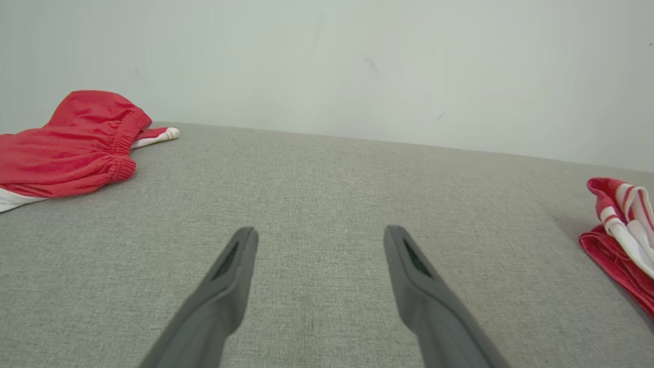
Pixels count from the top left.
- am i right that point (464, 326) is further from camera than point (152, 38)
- no
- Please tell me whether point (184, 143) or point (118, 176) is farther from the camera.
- point (184, 143)
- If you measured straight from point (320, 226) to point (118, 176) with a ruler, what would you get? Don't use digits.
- nineteen centimetres
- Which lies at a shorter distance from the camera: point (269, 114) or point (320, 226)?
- point (320, 226)
